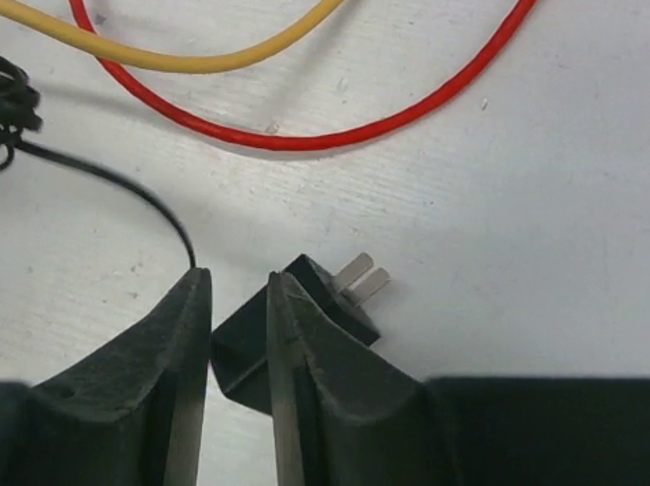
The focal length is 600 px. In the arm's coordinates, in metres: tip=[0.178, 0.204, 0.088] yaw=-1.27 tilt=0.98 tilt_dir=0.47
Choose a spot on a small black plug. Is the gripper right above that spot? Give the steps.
Small black plug: at (341, 291)
Spot straight below the gripper: (294, 275)
Offset right in the picture ≈ 0.019 m
Offset up in the picture ≈ -0.007 m
Picture right, in the arm's axes = (cos(yaw), sin(yaw)) = (cos(-1.27), sin(-1.27)) = (0.296, -0.955)
Picture up, in the arm's axes = (-sin(yaw), cos(yaw)) = (0.955, 0.296)
Move = offset right * picture right + offset up * picture up = 0.019 * (0.296, -0.955) + (-0.007) * (0.955, 0.296) = (-0.001, -0.020) m
Goal = tip + move = (0.178, 0.204) + (-0.001, -0.020) = (0.177, 0.184) m
Length of the move = sqrt((-0.001)^2 + (-0.020)^2) = 0.02002 m
Lined up (within 0.02 m)? 0.02002 >= 0.02, so no
